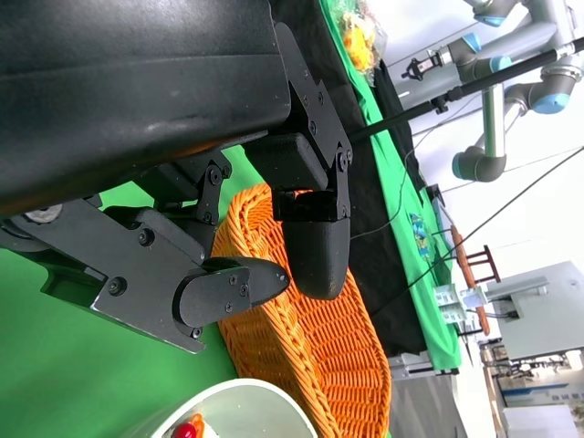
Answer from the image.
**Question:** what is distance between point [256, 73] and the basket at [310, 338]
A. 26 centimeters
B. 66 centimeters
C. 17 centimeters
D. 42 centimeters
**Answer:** D. 42 centimeters

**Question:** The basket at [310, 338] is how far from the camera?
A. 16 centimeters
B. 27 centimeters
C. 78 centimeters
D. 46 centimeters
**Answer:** D. 46 centimeters

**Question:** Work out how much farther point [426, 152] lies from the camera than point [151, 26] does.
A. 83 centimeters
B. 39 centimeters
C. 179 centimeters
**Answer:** C. 179 centimeters

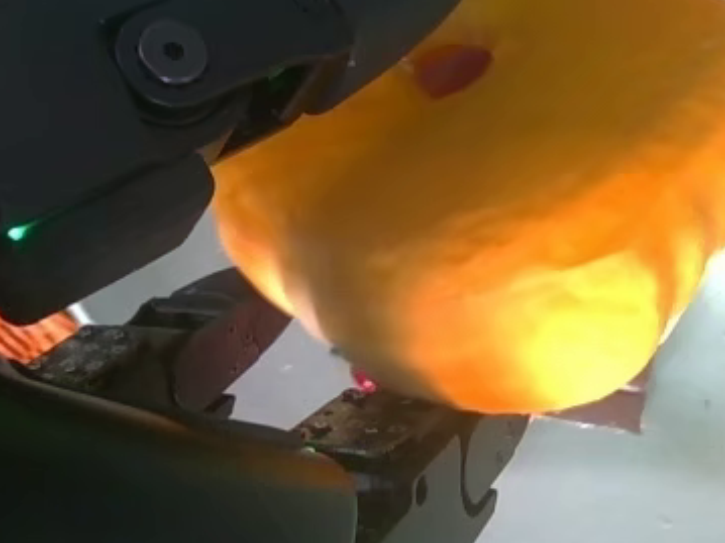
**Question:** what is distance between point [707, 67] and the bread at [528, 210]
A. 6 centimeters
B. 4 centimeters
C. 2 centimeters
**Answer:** B. 4 centimeters

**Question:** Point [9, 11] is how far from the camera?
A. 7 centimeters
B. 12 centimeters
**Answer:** A. 7 centimeters

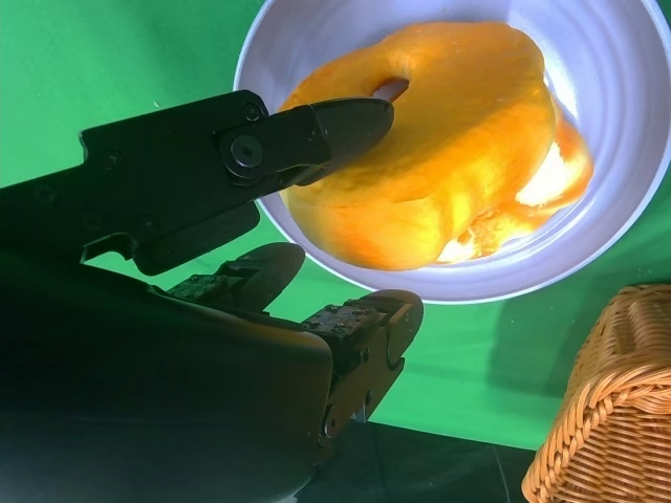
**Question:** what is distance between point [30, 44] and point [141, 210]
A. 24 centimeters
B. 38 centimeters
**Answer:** A. 24 centimeters

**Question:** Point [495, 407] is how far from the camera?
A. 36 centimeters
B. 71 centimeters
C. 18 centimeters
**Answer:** A. 36 centimeters

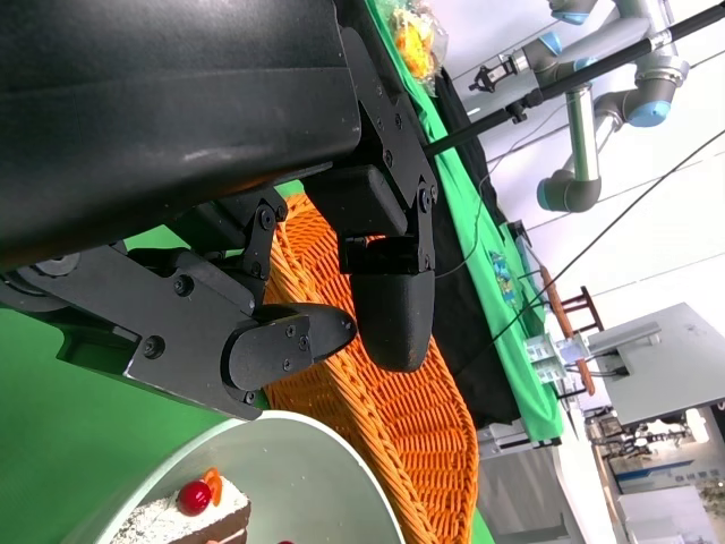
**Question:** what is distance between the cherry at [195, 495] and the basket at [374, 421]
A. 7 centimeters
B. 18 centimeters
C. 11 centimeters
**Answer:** C. 11 centimeters

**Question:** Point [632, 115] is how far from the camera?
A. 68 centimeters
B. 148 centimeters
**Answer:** B. 148 centimeters

